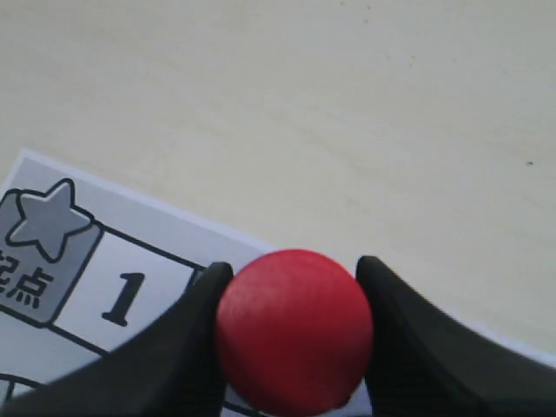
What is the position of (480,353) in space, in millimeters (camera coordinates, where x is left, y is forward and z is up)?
(-32, 69, -26)

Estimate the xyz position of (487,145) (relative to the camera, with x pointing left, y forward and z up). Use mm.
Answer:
(-99, 203, 21)

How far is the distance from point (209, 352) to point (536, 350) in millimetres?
146

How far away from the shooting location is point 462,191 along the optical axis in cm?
19.5

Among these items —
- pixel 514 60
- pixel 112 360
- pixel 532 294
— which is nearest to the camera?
pixel 112 360

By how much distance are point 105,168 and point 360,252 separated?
0.126 metres

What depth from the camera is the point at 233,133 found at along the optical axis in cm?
21.0

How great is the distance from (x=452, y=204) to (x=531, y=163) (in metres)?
0.043

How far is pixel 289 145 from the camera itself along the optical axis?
20.7 cm

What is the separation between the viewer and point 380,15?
232 mm

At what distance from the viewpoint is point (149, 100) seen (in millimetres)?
219

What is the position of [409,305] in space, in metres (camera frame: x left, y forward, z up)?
(-0.027, 0.088, -0.023)

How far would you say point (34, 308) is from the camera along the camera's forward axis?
0.186 metres

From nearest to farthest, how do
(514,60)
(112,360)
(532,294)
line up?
(112,360) → (532,294) → (514,60)

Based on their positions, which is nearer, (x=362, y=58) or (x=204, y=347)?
(x=204, y=347)

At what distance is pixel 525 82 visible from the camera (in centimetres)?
21.4

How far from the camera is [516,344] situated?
0.567 ft

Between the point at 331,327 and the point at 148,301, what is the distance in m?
0.118

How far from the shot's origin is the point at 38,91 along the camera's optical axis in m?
0.223

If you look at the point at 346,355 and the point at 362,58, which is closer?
the point at 346,355

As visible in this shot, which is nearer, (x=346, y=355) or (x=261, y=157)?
(x=346, y=355)

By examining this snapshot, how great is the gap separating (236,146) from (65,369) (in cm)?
12.0

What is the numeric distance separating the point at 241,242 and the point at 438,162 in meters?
0.099
